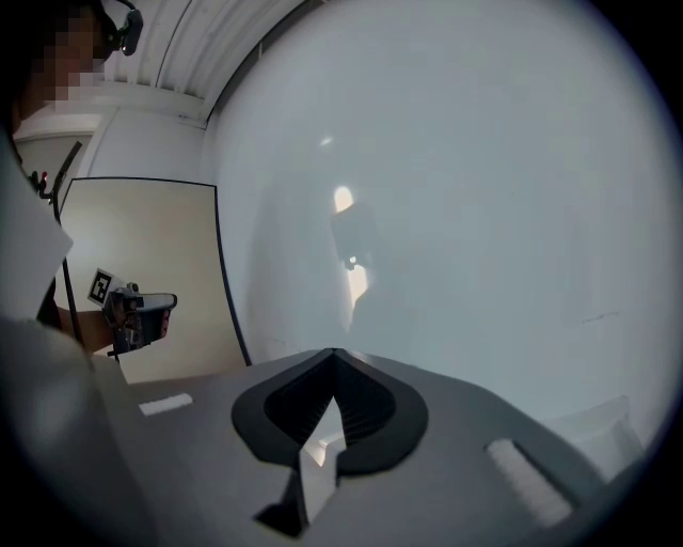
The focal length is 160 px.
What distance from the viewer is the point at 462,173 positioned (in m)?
0.200

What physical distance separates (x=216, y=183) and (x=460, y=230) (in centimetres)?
126.6

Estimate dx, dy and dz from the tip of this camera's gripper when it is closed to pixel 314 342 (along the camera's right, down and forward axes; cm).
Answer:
(-5.9, 15.0, 31.5)

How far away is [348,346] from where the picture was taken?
358 millimetres

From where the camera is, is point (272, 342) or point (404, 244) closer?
point (404, 244)

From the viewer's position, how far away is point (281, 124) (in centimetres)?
43.9

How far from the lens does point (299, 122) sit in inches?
15.35

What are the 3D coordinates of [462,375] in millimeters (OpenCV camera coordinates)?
(227, 194, 219)

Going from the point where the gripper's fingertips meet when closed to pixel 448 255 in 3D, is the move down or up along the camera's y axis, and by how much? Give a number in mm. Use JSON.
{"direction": "up", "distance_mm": 74}

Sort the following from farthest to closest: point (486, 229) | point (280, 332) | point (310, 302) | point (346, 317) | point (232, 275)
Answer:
1. point (232, 275)
2. point (280, 332)
3. point (310, 302)
4. point (346, 317)
5. point (486, 229)

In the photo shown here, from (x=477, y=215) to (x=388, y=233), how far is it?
15.2 cm

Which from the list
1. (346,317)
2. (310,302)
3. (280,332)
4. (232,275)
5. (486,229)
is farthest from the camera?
(232,275)

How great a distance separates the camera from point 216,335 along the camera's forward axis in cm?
61.7

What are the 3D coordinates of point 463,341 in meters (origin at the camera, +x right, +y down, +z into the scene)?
(0.214, 0.123, 0.221)

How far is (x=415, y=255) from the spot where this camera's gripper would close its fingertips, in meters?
0.222

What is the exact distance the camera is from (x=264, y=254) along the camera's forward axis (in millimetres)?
527

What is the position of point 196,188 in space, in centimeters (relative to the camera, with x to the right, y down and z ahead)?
(-83.5, -47.6, 71.2)

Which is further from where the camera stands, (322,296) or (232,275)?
(232,275)

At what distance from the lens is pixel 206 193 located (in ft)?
2.476

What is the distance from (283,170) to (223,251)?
591 mm

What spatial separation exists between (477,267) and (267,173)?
639 millimetres

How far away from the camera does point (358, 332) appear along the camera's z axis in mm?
340

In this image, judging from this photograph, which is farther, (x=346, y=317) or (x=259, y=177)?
(x=259, y=177)

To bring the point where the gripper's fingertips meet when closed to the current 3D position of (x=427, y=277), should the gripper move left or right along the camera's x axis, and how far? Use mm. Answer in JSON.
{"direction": "right", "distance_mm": 158}

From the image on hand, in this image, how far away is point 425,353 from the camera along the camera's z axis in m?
0.259

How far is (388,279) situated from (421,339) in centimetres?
12.7

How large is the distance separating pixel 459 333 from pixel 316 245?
1.145ft
